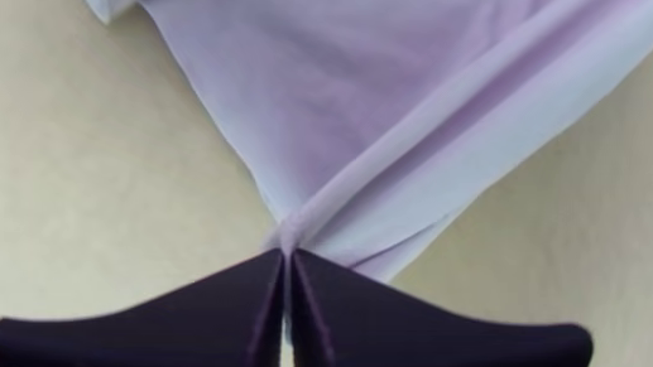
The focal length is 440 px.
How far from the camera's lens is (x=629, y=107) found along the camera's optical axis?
27.5 centimetres

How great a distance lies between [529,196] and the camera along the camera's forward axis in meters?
0.231

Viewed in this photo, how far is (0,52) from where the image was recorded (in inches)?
5.86

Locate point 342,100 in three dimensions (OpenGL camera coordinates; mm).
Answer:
(7, 36, -189)

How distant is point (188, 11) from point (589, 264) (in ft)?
0.911

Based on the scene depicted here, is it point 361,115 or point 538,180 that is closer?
point 361,115

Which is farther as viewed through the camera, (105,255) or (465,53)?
(465,53)

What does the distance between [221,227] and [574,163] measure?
0.214m

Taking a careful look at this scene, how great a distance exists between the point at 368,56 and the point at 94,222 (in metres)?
0.142

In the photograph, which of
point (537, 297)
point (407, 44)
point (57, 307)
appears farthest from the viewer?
point (537, 297)

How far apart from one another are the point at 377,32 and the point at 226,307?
16.7 centimetres

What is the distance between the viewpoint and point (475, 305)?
21.5 centimetres

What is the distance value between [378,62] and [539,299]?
6.55 inches

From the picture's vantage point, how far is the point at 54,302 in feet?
0.503

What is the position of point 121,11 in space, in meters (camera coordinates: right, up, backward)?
(-0.090, 0.075, -0.167)

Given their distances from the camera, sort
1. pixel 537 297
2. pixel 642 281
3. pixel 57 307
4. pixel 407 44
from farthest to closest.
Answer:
pixel 642 281, pixel 537 297, pixel 407 44, pixel 57 307

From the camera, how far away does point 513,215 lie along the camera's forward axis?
22.6 centimetres

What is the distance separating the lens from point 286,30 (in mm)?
186

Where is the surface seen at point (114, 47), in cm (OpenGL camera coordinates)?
(-9.2, 5.8, -16.7)

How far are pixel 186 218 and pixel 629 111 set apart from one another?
0.317 m

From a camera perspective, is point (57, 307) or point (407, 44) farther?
point (407, 44)

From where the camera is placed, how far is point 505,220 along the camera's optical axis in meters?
0.224

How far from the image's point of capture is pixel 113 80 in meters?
0.166
